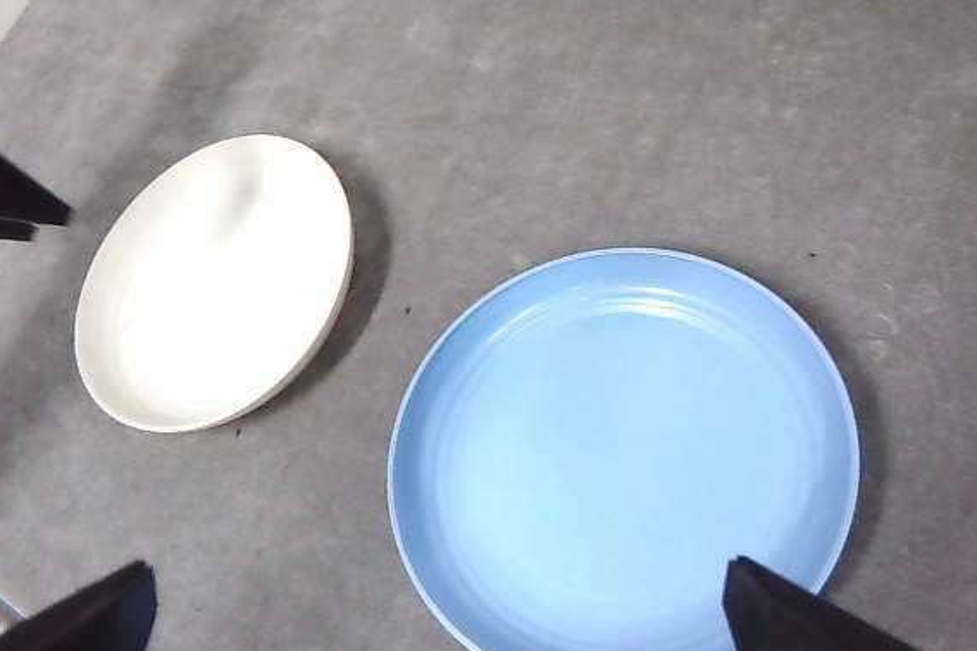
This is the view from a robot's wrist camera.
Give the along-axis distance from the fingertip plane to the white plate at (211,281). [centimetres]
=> 39.0 cm
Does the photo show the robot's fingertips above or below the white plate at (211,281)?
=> below
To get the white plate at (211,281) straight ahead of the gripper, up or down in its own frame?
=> down
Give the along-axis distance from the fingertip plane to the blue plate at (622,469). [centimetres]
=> 20.9 cm
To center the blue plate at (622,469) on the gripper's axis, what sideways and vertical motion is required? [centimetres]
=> 8.2 cm to the right; 8.4 cm down
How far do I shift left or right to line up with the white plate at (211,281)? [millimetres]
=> 147 mm to the left
